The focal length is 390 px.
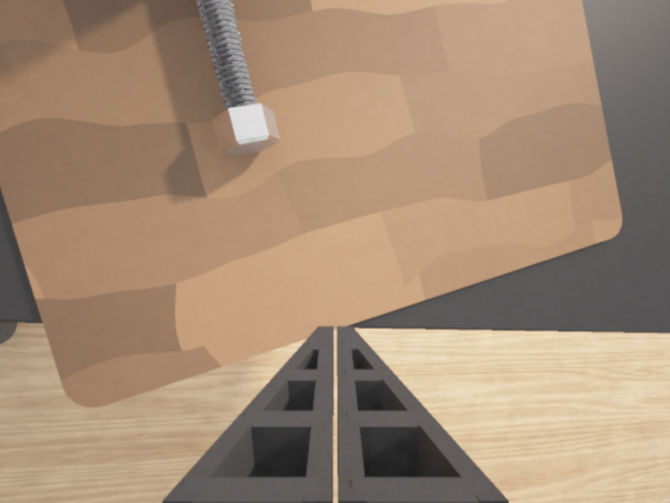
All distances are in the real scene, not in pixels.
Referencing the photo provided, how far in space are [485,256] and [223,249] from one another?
0.152 m

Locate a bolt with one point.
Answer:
[233,77]

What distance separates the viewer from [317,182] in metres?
0.206

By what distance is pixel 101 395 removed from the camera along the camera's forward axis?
179mm

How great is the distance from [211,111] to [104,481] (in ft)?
3.162

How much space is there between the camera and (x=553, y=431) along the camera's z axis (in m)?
1.181

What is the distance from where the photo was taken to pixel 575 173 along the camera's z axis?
255 millimetres

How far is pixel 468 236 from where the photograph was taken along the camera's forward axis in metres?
0.232

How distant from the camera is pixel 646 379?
1.287 meters

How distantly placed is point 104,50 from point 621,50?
0.318m

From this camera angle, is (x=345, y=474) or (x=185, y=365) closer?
(x=345, y=474)

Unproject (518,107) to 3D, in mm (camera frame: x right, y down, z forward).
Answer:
(113, -89, 241)

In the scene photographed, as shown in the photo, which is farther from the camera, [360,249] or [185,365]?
[360,249]

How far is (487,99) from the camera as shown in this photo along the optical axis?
235 millimetres

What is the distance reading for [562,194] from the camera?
9.92 inches

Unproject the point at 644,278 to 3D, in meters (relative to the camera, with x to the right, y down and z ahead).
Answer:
(0.219, 0.019, 0.277)

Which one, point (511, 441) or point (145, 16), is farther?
point (511, 441)

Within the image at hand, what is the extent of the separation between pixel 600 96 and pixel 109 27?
0.295 m
